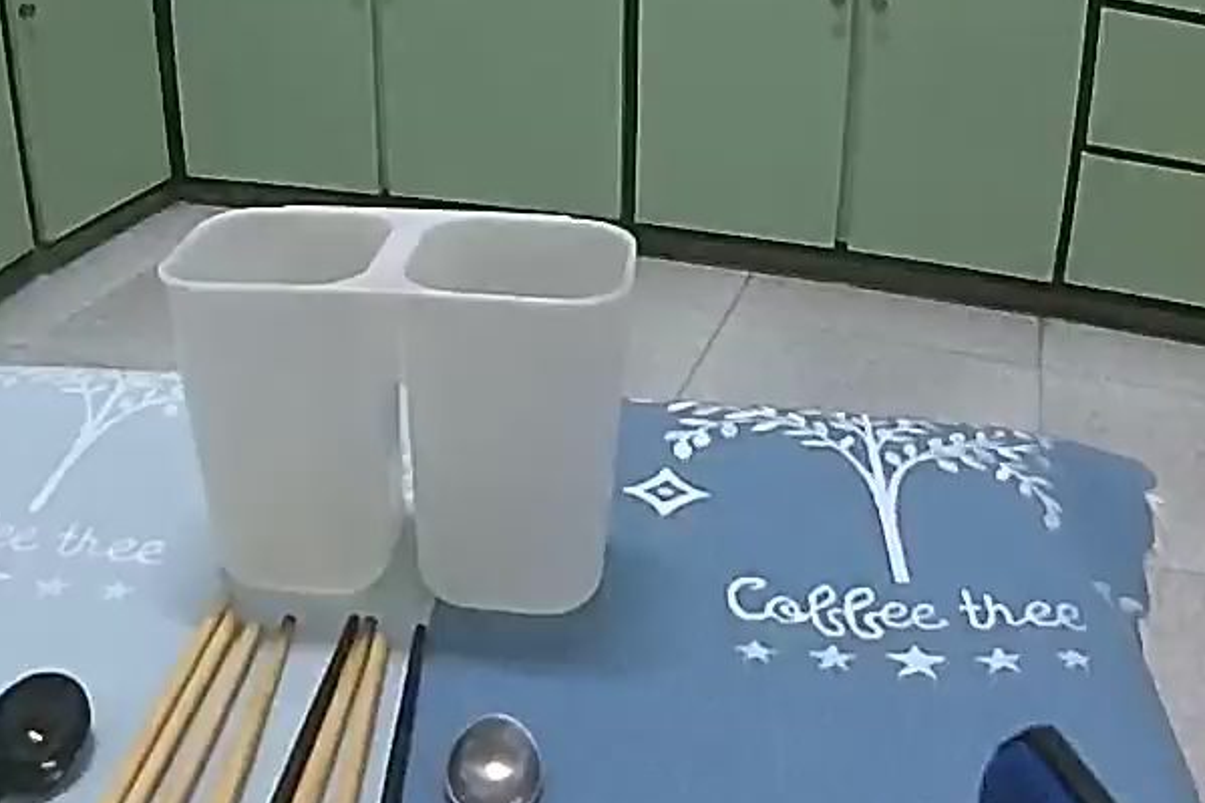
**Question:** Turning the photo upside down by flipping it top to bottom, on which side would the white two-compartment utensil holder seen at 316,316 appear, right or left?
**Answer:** left

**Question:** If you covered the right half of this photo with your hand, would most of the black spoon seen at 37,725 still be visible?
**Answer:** yes

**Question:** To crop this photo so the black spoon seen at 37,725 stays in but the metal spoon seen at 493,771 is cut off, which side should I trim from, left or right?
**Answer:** right

